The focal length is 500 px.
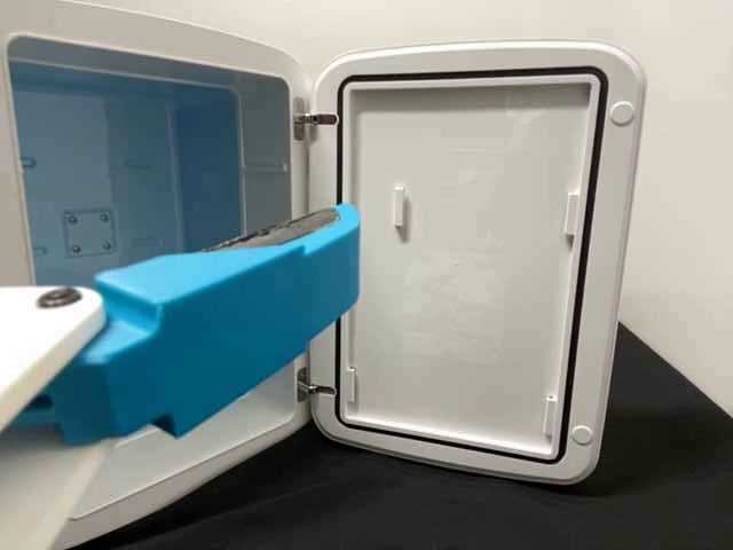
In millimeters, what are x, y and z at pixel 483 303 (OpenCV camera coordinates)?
(106, 24, 433)

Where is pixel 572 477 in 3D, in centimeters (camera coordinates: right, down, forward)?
(17.9, 17.2, 43.0)

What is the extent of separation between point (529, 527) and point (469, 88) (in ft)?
1.159

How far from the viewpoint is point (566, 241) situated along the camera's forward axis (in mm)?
400

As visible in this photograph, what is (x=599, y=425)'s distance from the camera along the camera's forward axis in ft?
1.364

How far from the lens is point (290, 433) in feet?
1.652

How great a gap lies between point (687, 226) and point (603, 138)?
52.3cm

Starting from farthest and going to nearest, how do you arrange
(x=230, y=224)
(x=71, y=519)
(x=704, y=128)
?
(x=704, y=128), (x=230, y=224), (x=71, y=519)

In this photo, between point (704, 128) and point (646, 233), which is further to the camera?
point (646, 233)

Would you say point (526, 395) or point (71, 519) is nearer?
point (71, 519)

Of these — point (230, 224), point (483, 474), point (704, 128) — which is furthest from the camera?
point (704, 128)

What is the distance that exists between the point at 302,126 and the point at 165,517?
35.1 centimetres

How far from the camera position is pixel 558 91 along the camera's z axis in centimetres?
38.3

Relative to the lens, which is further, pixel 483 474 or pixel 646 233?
pixel 646 233

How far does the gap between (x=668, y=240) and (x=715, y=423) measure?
36.9 centimetres

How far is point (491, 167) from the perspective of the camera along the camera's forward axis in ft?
1.341

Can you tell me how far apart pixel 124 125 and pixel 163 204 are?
3.60 inches

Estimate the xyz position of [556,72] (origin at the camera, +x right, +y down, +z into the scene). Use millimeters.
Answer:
(146, -153, 379)

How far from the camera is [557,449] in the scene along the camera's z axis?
43.0 cm

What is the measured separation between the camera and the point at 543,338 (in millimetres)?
422

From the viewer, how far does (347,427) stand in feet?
1.633

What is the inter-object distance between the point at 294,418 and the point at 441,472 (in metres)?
0.152

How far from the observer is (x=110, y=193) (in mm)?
533
